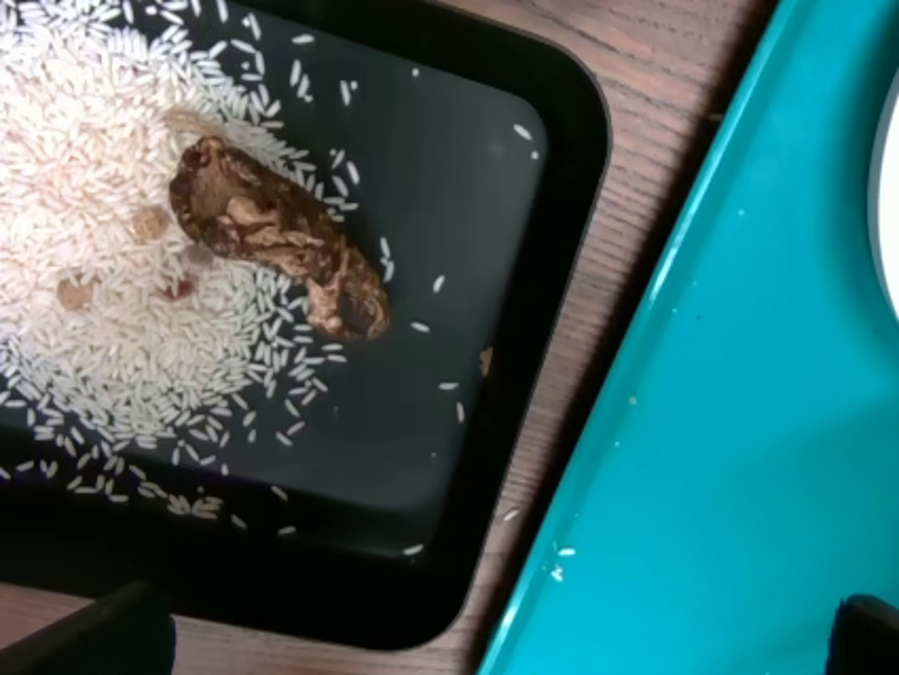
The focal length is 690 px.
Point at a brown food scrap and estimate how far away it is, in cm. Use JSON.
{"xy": [244, 210], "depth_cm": 18.8}
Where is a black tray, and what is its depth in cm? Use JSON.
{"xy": [328, 585], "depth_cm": 24.1}
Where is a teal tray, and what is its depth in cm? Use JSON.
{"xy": [785, 481], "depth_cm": 25.8}
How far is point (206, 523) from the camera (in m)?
0.240
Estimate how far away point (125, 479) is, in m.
0.233
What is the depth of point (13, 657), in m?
0.069
